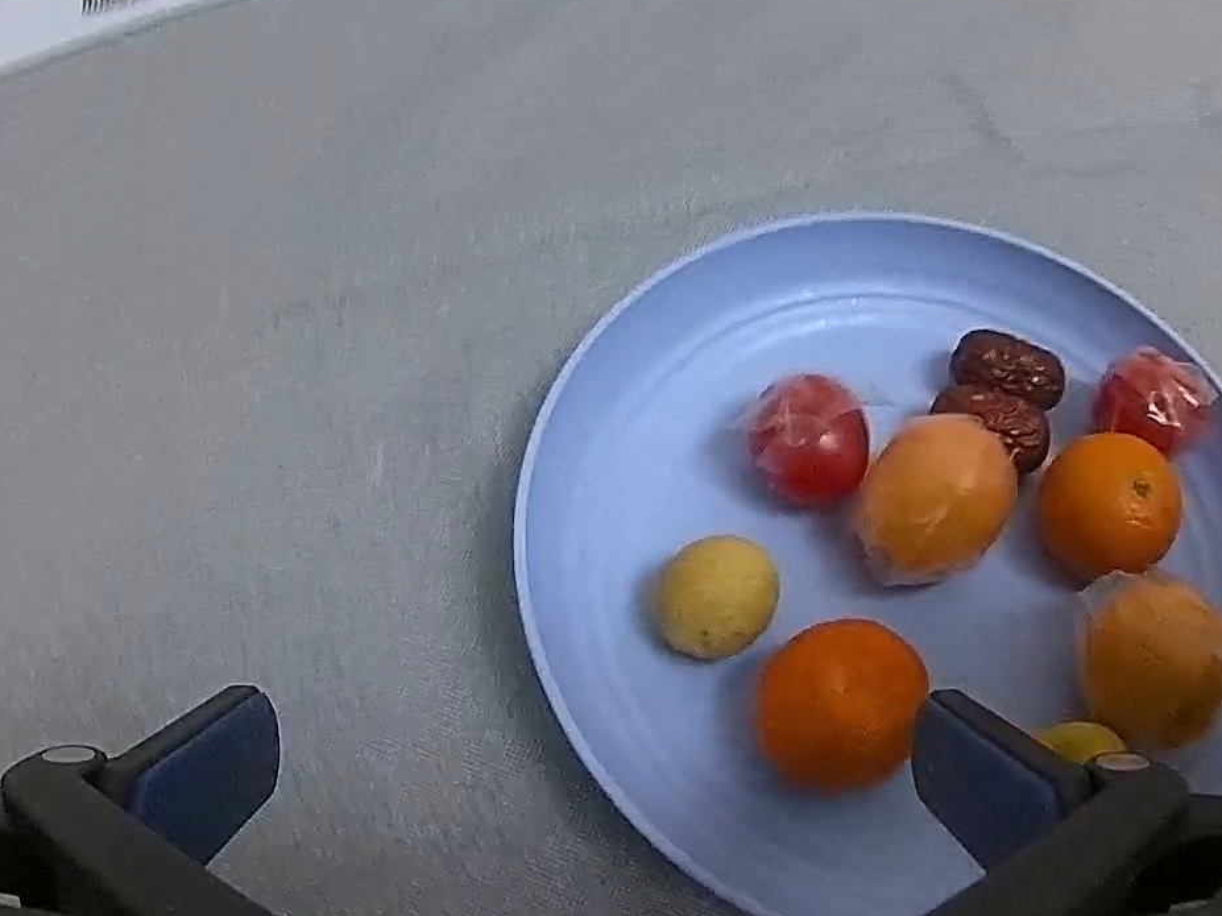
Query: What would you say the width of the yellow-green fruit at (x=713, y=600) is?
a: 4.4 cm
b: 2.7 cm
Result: b
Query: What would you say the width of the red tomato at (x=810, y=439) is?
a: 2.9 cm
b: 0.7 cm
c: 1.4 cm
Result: a
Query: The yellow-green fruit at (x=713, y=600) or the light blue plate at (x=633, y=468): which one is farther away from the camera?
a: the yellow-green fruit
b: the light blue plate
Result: b
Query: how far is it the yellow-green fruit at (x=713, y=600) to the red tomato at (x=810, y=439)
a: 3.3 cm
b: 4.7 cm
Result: b
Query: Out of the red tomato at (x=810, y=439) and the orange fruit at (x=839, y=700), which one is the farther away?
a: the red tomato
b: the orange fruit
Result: a
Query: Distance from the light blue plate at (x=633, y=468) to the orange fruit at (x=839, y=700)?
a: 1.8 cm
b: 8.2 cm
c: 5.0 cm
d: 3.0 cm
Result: b
